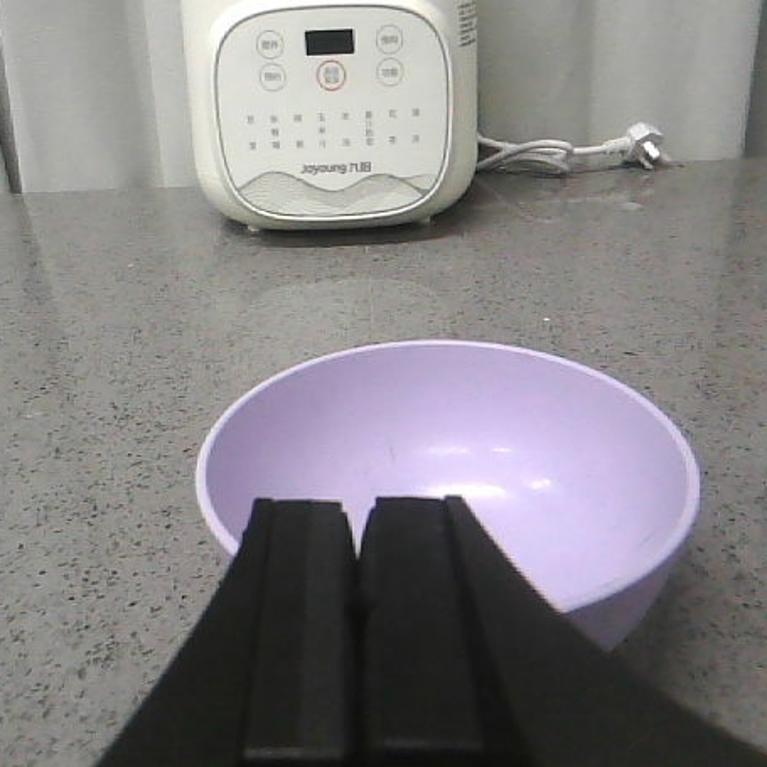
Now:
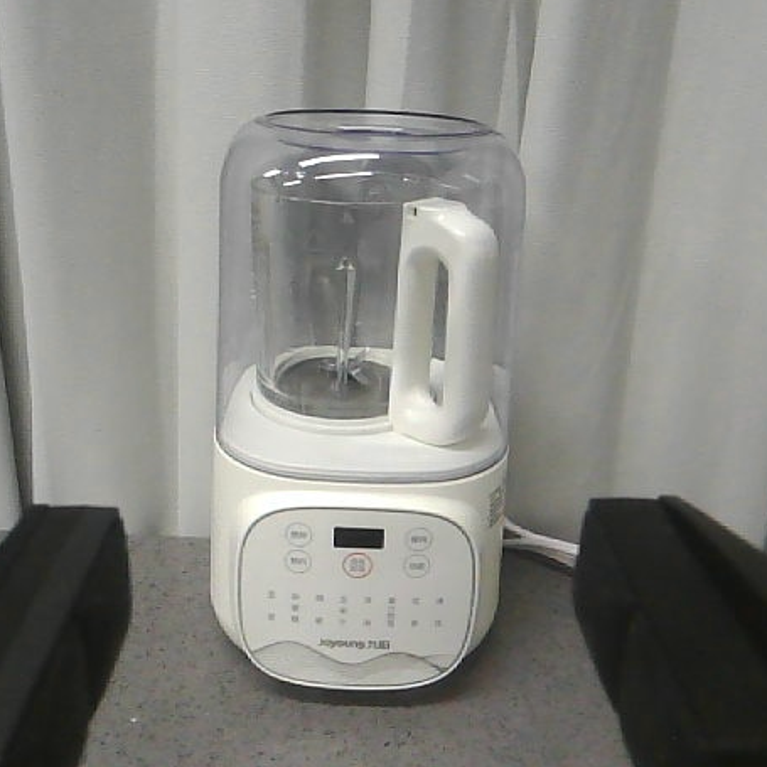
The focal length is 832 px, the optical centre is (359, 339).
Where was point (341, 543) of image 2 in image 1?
[313, 50]
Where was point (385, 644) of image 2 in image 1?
[366, 166]
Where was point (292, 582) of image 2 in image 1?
[269, 102]
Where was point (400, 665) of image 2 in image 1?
[383, 188]
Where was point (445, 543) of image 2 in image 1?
[417, 43]
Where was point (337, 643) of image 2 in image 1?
[320, 168]
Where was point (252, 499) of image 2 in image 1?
[220, 18]
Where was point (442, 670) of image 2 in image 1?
[424, 192]
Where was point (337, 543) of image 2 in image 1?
[309, 50]
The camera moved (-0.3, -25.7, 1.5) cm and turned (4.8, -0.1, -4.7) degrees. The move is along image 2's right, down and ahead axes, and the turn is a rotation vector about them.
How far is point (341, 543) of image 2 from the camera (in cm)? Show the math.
In image 1: (313, 50)
Lens distortion: small
Corrected for the turn = (313, 50) rotated by (-4.8, 0.1, 4.7) degrees = (336, 123)
Shift in y = 123 − 543 = -420 px
Pixels from centre = 123 − 339 = -216 px
Depth = (focal length × move down − pixels from centre × move ahead) / shift = (832 × (-25.7) − (-216) × 1.5) / (-420) = (-21382.4 − (-324)) / (-420) = -21058.4 / (-420) = 50.1 cm
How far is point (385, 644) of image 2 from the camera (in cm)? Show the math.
In image 1: (366, 166)
Lens distortion: small
Corrected for the turn = (366, 166) rotated by (-4.8, 0.1, 4.7) degrees = (378, 239)
Shift in y = 239 − 644 = -405 px
Pixels from centre = 239 − 339 = -100 px
Depth = (focal length × move down − pixels from centre × move ahead) / shift = (832 × (-25.7) − (-100) × 1.5) / (-405) = (-21382.4 − (-150)) / (-405) = -21232.4 / (-405) = 52.4 cm
